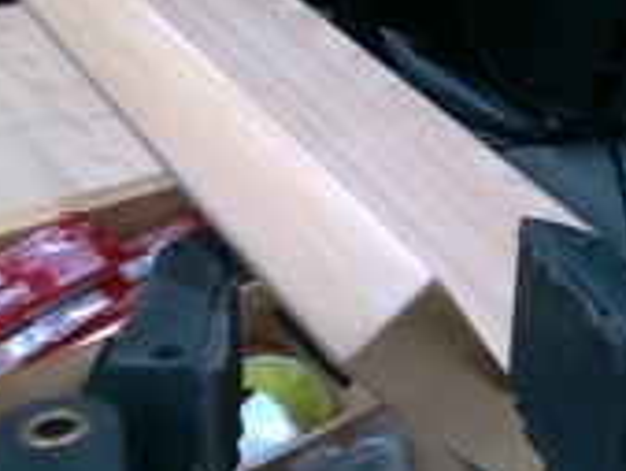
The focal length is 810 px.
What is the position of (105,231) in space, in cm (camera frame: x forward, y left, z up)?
(32.1, 8.3, 0.2)

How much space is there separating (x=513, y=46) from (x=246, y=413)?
157.5 centimetres

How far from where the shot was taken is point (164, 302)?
8.2cm

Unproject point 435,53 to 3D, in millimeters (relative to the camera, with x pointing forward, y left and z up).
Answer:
(1802, -274, 407)

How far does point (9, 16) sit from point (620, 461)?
1.973 ft

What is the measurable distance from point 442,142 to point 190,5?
24.1 cm

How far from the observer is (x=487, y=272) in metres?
0.464

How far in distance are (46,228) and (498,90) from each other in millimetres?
1596

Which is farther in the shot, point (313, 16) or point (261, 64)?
point (313, 16)

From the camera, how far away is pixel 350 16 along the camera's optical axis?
1690mm

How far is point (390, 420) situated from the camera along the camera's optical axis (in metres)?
0.289

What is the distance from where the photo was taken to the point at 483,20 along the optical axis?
1731 mm

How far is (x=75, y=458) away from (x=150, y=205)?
302 mm

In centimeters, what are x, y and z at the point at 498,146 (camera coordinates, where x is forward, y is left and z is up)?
(177.6, -40.9, 19.7)

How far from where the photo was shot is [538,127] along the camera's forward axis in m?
1.830

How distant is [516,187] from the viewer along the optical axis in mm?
534

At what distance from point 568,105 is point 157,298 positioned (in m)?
1.752

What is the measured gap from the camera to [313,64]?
60.9 cm

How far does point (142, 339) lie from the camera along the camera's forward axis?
74mm
